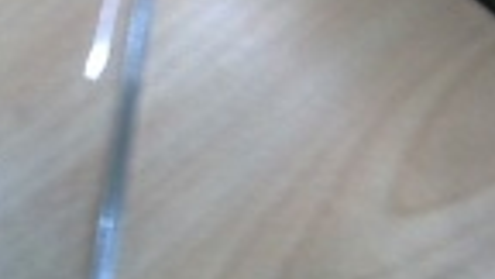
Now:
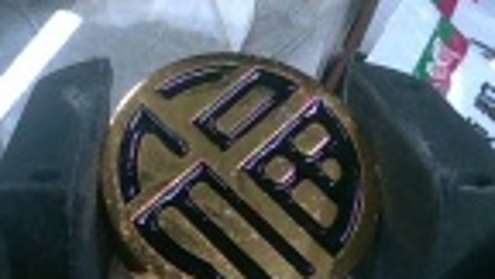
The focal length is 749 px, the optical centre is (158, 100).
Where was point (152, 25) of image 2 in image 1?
out of view
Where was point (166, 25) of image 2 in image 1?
out of view
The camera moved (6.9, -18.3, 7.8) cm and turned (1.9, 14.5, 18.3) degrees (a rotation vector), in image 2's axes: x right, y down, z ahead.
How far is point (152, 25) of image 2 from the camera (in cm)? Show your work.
Match in image 1: out of view, so can't triangulate
Depth by eye ~ 16.3 cm
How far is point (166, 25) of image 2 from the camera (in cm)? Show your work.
Match in image 1: out of view, so can't triangulate
Depth by eye ~ 16.2 cm
